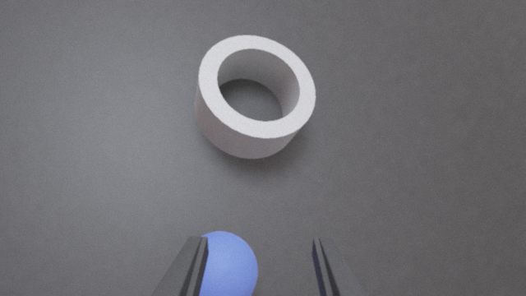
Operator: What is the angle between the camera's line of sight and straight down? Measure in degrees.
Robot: 28
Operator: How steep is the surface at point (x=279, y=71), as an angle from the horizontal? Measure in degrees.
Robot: 90
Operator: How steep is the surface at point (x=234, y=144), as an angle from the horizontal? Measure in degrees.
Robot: 90
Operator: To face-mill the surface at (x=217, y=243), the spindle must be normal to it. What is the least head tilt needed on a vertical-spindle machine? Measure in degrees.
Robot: 40
